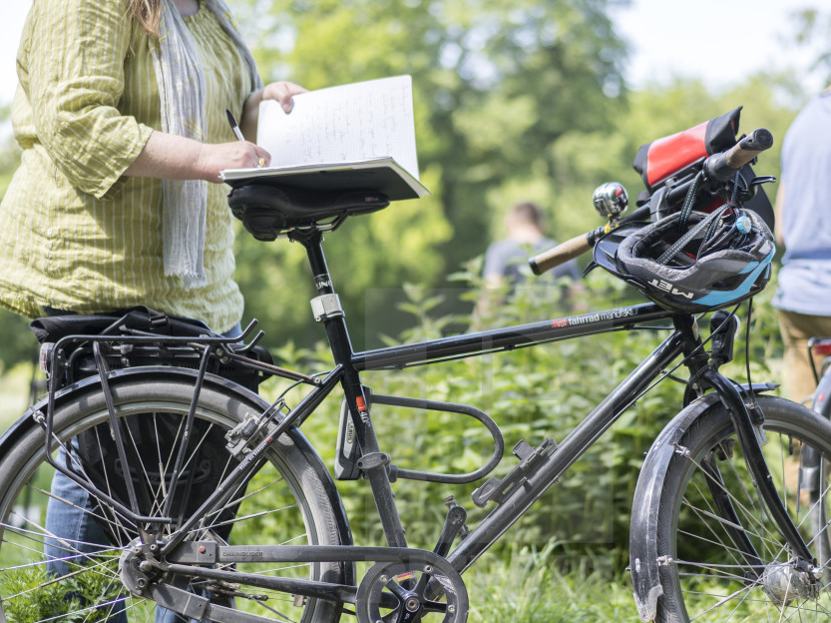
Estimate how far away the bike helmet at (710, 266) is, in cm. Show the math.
Endpoints: (617, 268), (774, 245)
True span ≈ 37.9 cm
Apparent span = √((774 - 617)² + (268 - 245)²) = 159 px
Focal length ≈ 920 px
Distance = focal length × true span / apparent span = 920 × 37.9 / 159 = 219.3 cm
